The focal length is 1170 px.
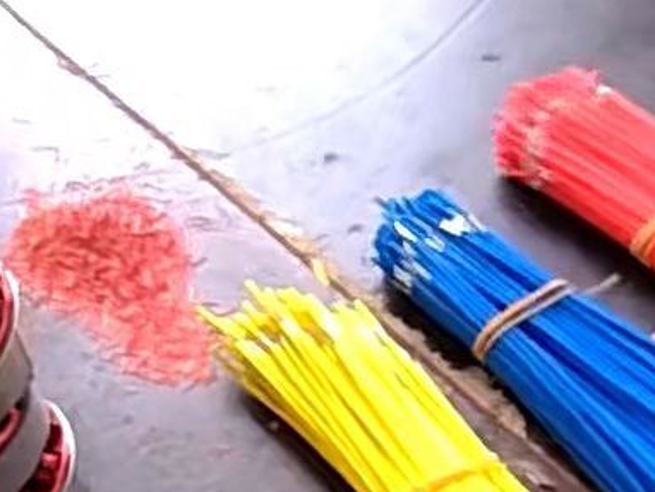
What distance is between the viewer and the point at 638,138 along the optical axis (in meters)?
0.559

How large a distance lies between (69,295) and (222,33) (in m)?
0.214

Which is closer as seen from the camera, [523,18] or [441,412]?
[441,412]

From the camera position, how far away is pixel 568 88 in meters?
0.588

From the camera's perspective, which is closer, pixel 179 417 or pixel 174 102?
pixel 179 417

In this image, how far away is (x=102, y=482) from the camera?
47.0 cm

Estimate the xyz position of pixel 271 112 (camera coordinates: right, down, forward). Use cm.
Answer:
(-3.0, -7.0, 63.2)

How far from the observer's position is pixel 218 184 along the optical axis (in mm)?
594

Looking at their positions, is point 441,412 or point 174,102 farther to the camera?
point 174,102

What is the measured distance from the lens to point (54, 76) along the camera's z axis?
0.662m

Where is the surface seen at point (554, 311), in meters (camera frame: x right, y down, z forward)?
(0.093, 0.027, 0.487)

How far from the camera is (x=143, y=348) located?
0.520 metres

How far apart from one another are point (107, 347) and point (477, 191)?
197mm

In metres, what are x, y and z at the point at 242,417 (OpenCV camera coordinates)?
(-0.036, 0.073, 0.490)

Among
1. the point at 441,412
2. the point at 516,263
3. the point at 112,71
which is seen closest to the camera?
the point at 441,412

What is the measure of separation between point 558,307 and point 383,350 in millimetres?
74

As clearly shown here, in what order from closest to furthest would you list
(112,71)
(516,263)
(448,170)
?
(516,263), (448,170), (112,71)

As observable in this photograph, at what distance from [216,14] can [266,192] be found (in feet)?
0.540

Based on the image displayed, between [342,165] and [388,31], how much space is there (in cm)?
11.7

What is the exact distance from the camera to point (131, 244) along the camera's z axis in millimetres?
565

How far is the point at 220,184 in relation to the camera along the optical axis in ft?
1.947

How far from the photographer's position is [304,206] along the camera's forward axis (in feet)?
1.896
